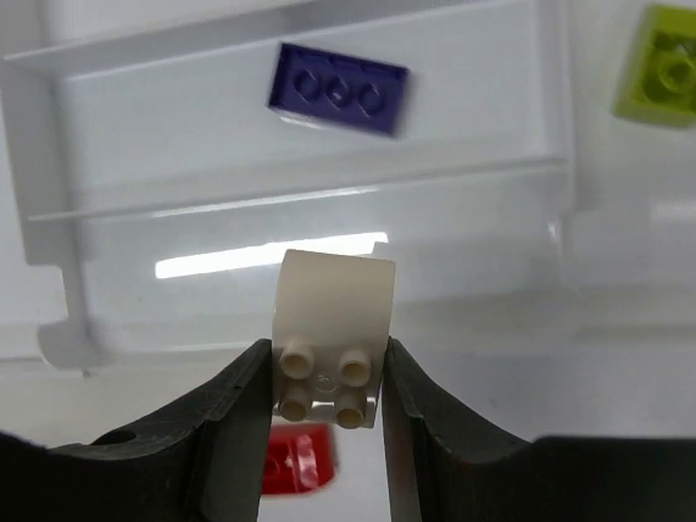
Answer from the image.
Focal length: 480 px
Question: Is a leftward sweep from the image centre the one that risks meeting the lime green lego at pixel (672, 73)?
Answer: No.

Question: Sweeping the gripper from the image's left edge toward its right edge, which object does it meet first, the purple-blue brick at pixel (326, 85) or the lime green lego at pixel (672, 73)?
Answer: The purple-blue brick.

